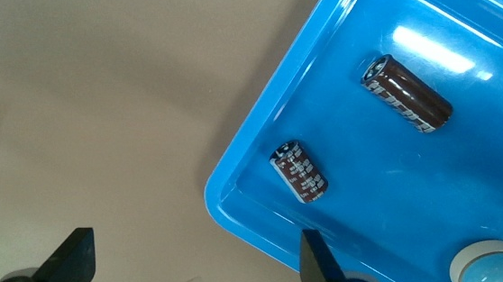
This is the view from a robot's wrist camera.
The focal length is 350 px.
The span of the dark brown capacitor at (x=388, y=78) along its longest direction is 6.7 cm.
